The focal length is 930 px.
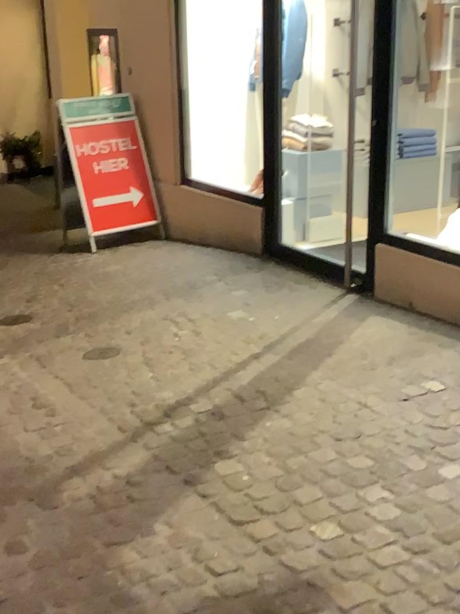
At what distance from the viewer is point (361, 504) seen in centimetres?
295

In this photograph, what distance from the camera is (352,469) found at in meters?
3.19

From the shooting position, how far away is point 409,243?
4.99 meters

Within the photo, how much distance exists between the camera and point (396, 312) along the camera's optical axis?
193 inches

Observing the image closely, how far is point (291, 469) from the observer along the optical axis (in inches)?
126

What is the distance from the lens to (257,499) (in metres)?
3.01

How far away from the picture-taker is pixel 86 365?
438cm

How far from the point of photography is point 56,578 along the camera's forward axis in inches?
102

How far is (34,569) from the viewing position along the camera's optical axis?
2.63m

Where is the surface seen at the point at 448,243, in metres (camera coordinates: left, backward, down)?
(-1.13, -4.85, -0.33)
